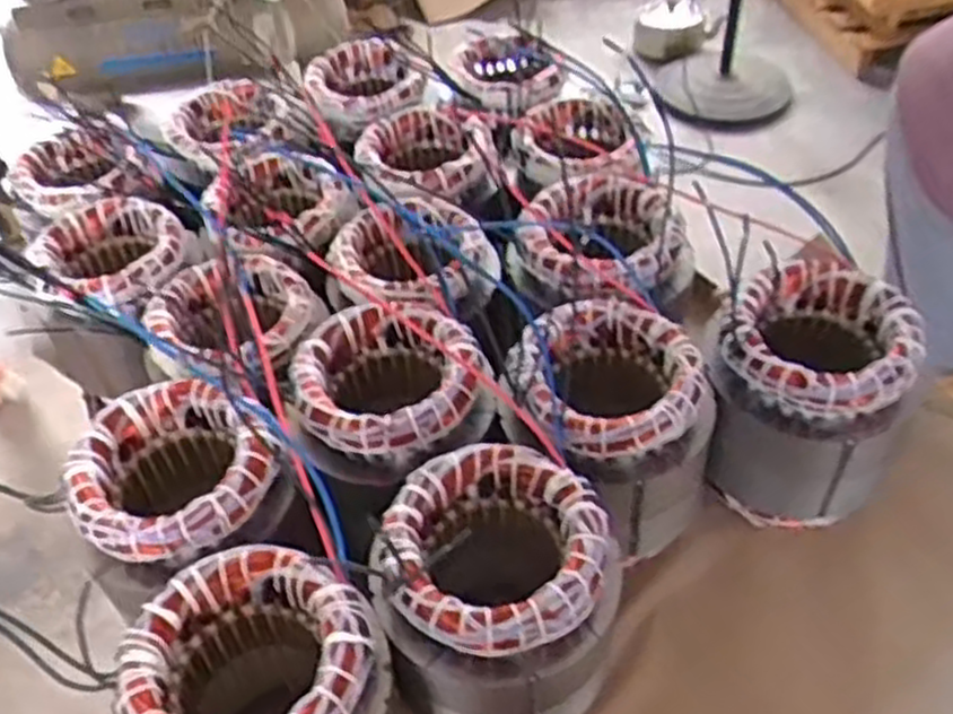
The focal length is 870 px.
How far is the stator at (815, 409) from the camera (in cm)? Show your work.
Edges: (811, 260), (811, 527)
Real size: about 20.5 cm
Apparent size = 527 - 260 = 267 px
Distance from the camera = focal length * real size / apparent size = 870 * 20.5 / 267 = 66.8 cm
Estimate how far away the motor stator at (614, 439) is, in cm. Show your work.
Edges: (543, 314), (686, 527)
Real size: about 19.4 cm
Apparent size = sqrt((686 - 543)^2 + (527 - 314)^2) = 257 px
Distance from the camera = focal length * real size / apparent size = 870 * 19.4 / 257 = 65.7 cm
